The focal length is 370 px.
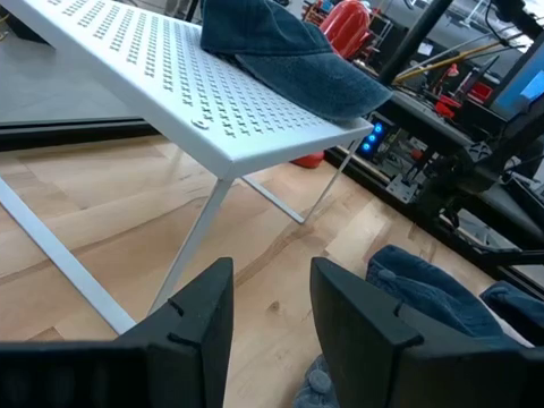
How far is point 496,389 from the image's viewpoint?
0.04m

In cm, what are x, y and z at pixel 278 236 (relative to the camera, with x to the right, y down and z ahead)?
(0.6, 3.8, 43.7)

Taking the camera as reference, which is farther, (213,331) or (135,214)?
(135,214)

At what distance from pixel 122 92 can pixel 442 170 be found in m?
0.65

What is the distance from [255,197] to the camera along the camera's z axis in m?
0.49

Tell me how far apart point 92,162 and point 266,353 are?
26.2 cm

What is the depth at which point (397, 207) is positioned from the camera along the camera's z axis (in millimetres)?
718

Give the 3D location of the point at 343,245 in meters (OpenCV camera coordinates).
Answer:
(0.095, 0.055, 0.500)

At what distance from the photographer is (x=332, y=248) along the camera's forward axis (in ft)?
1.56

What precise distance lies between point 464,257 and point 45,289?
65.7 centimetres

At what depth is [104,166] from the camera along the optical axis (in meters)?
0.38

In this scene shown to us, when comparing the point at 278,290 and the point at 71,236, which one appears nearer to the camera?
the point at 71,236

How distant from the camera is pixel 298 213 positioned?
514mm

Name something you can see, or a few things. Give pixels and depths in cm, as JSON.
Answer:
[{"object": "rack", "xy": [158, 68], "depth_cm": 21.6}]

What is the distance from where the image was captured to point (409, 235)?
0.64 metres

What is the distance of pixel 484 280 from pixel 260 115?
0.56 metres

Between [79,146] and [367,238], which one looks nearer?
[79,146]

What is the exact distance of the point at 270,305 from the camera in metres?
0.33
